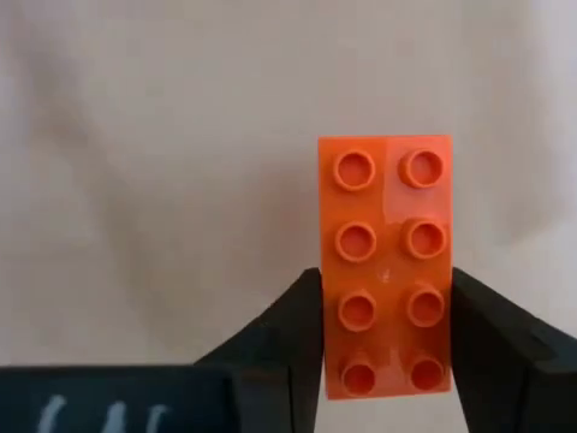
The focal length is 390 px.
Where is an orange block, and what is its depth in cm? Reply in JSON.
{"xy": [384, 173], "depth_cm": 9.0}
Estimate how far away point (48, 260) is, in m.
0.109
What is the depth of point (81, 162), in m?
0.111
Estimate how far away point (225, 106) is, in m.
0.126
